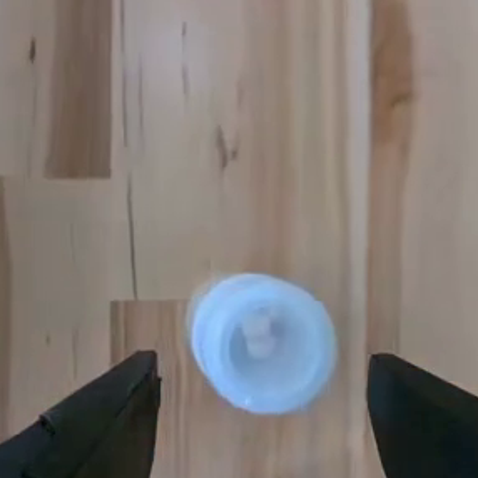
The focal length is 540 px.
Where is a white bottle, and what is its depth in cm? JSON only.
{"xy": [259, 323], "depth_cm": 18.4}
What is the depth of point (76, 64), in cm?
17.6
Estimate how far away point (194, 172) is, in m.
0.183
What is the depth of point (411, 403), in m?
0.085
